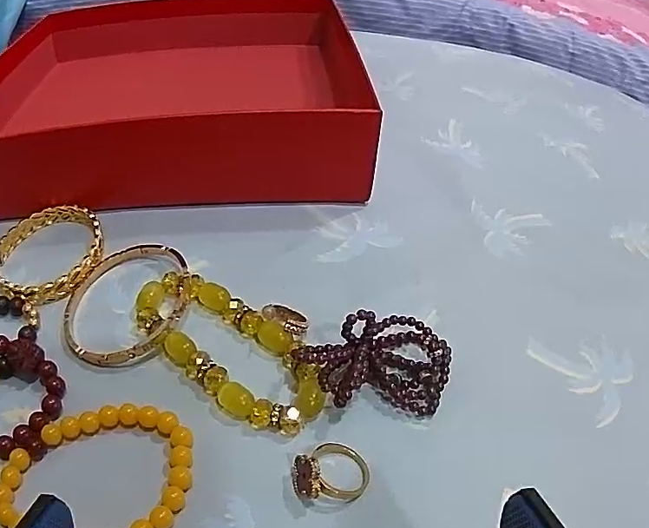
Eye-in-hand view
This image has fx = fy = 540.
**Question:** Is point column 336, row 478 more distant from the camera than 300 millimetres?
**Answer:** No

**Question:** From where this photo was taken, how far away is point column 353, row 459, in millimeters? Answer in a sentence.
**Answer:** It's about 167 millimetres away.

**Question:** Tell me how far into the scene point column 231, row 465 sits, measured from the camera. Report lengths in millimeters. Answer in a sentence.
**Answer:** That's 162 millimetres.

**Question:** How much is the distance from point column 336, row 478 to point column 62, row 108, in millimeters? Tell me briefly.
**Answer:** Looks like 318 millimetres.

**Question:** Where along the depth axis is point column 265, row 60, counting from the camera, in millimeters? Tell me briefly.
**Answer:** 405 millimetres.

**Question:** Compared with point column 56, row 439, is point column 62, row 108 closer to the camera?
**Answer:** No

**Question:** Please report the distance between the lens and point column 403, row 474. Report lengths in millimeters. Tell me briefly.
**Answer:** Around 164 millimetres.

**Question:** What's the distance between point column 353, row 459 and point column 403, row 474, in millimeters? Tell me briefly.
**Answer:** Looks like 17 millimetres.

